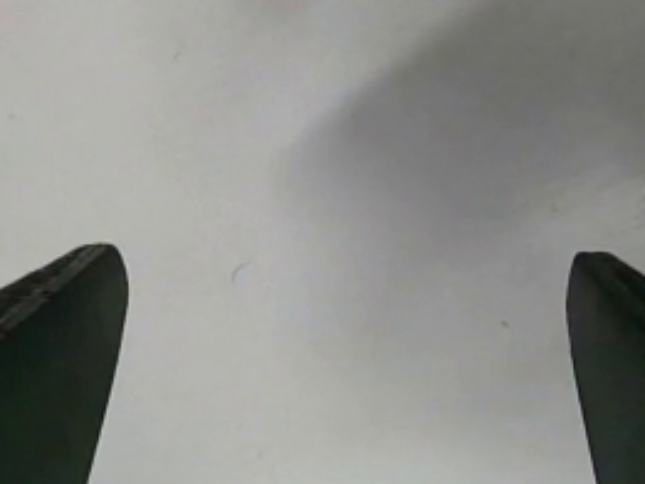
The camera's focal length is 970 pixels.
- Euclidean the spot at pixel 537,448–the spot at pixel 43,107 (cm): 13.5
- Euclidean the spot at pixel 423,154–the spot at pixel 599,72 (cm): 3.8
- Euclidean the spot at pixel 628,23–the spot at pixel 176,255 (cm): 12.0
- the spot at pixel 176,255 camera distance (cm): 22.8
